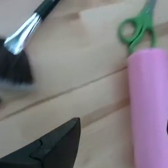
Measured from the fingertips, the bottle at 152,111 is 73 millimetres away.
